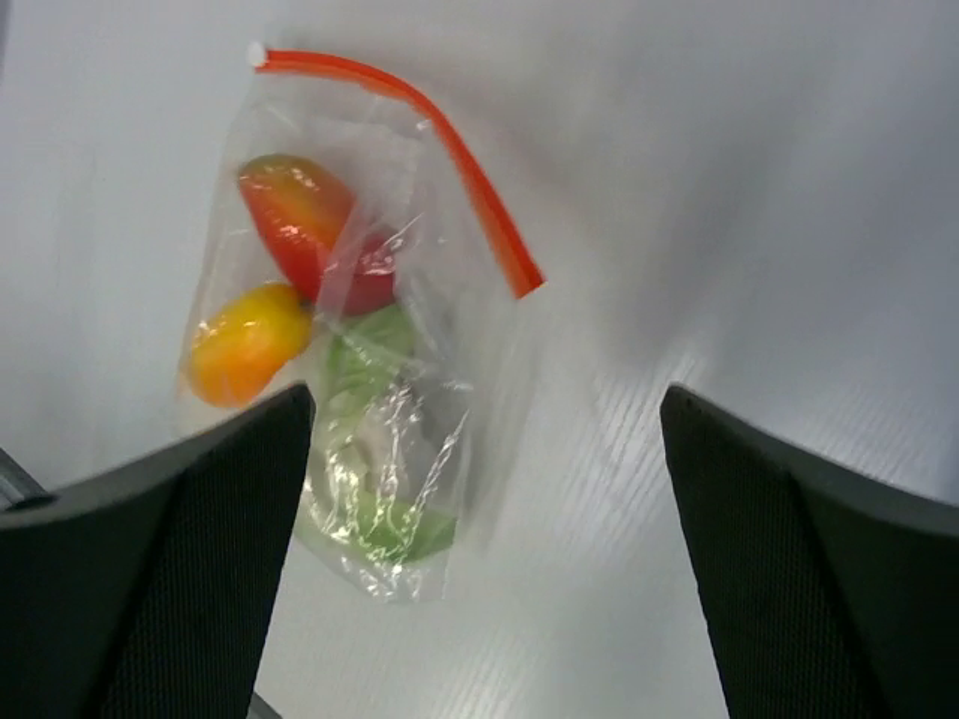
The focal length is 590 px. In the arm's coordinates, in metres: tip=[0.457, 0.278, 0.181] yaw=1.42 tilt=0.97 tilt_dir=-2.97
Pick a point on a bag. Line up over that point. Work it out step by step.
Bag: pixel (373, 345)
Where the gripper would land: (615, 400)
Offset right in the picture ≈ -0.116 m
Offset up in the picture ≈ 0.029 m
Picture right, in the arm's axes = (cos(yaw), sin(yaw)) = (cos(1.42), sin(1.42)) = (0.150, 0.989)
Picture up, in the arm's axes = (-sin(yaw), cos(yaw)) = (-0.989, 0.150)
Move = offset right × picture right + offset up × picture up = -0.116 × (0.150, 0.989) + 0.029 × (-0.989, 0.150) = (-0.046, -0.110) m
Goal = tip + move = (0.457, 0.278) + (-0.046, -0.110) = (0.411, 0.168) m
Distance to move = √((-0.046)² + (-0.110)²) = 0.119 m
Lined up to begin with (within 0.02 m)? 0.119 ≥ 0.02, so no
